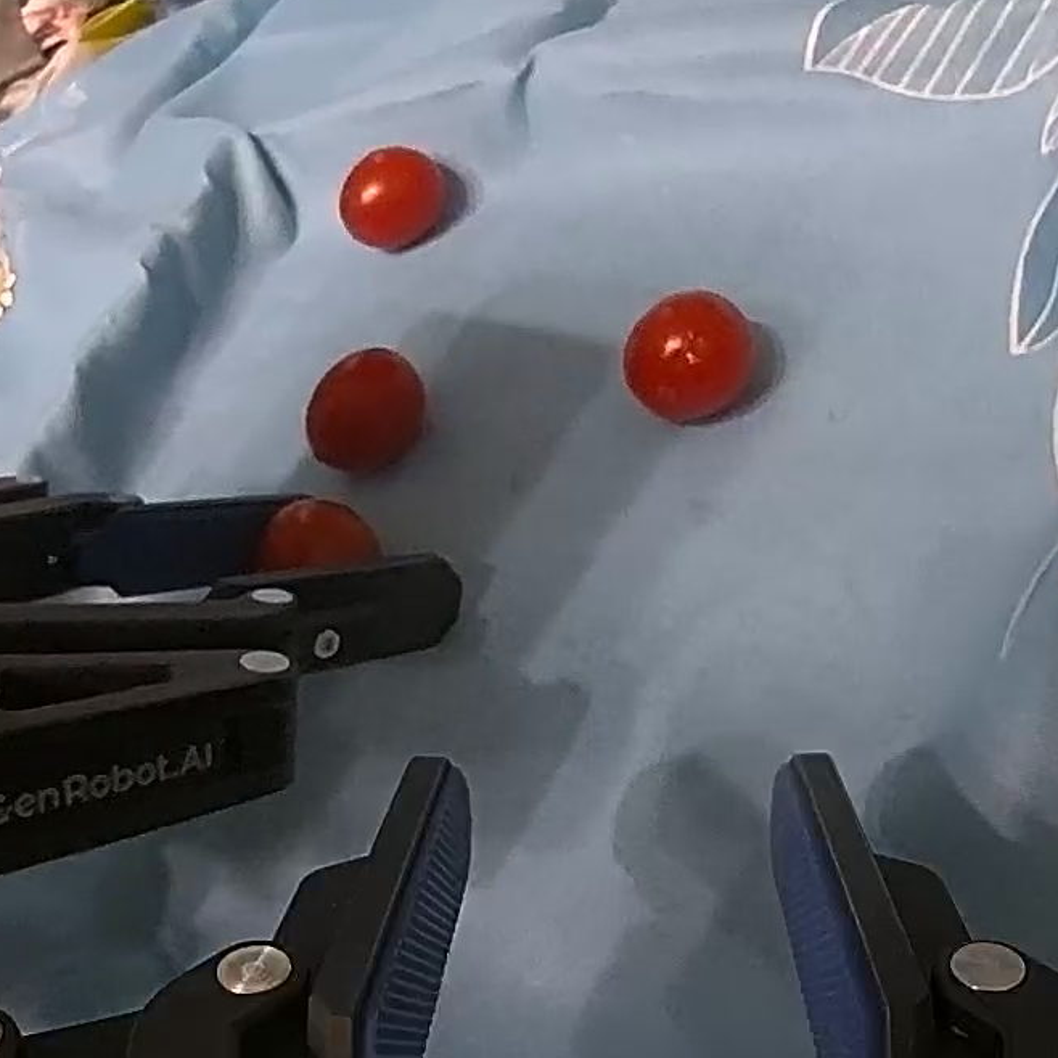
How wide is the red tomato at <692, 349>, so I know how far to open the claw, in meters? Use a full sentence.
Side to side, the width of the red tomato at <692, 349> is about 0.027 meters.
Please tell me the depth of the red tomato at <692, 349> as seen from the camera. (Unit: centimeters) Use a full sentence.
The estimated depth of the red tomato at <692, 349> from the camera is 19.4 centimeters.
